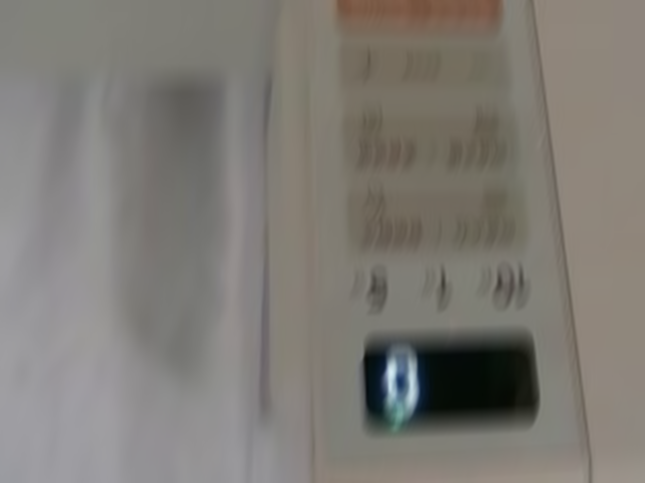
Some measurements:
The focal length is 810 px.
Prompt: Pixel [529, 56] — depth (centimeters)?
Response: 27.2 cm

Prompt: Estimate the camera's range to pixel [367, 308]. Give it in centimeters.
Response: 24.8 cm

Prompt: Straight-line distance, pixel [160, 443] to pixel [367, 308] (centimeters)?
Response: 36.3 cm

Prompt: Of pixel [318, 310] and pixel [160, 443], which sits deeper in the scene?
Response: Pixel [160, 443]

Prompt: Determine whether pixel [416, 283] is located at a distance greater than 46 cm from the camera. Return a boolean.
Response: False

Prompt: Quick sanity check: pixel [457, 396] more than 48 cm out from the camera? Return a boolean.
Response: False

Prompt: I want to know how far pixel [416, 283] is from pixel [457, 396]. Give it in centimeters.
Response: 3.5 cm

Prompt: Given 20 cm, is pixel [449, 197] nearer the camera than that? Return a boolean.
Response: False

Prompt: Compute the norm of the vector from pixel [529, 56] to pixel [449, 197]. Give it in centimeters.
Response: 6.0 cm

